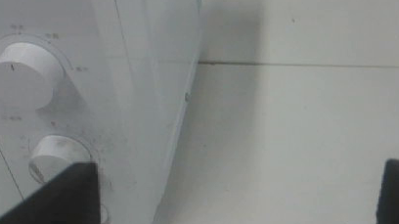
How far is it from the fingertips to the control knobs @ [19, 68] (millimetres)? -> 200 mm
